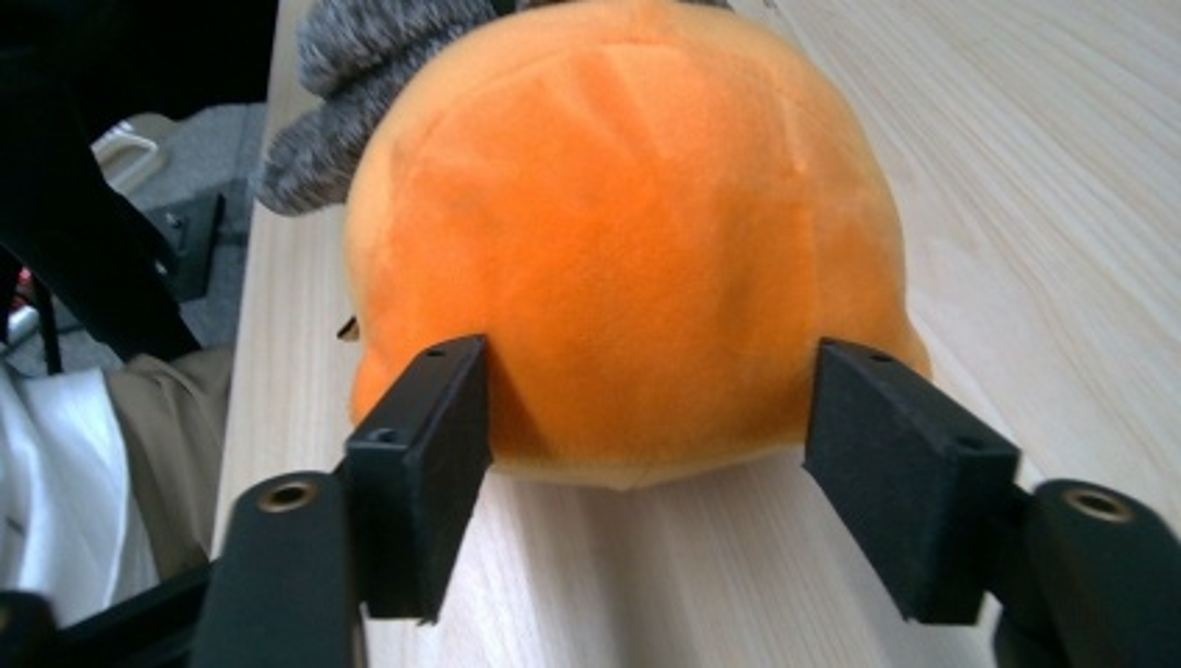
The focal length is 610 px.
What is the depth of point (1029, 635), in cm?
6.3
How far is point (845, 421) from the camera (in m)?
0.088
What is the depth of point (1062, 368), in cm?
17.7
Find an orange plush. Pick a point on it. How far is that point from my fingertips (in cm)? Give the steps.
Where the fingertips would meet: pixel (638, 369), depth: about 11.2 cm
Orange plush: pixel (622, 204), depth: about 8.9 cm
Ahead = object depth - fingertip depth = 8.9 - 11.2 = -2.3 cm
Right of the fingertips: about -0.4 cm
Down from the fingertips: about -2.5 cm
Distance = sqrt(ahead^2 + right^2 + down^2) = sqrt((-2.3)^2 + (-0.4)^2 + (-2.5)^2) = 3.4 cm
